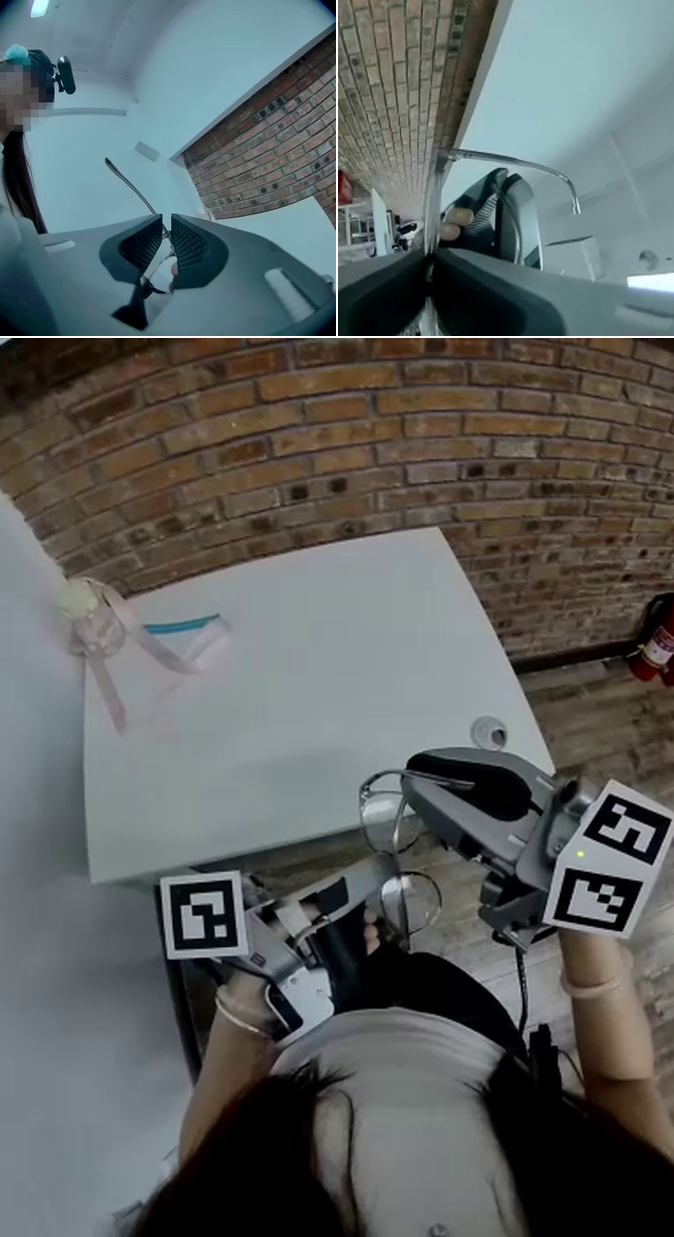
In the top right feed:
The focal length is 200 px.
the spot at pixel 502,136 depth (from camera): 54 in
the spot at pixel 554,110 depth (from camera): 50 in
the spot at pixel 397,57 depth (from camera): 26 in
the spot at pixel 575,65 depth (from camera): 37 in
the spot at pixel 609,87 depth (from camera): 50 in
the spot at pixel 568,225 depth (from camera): 125 in
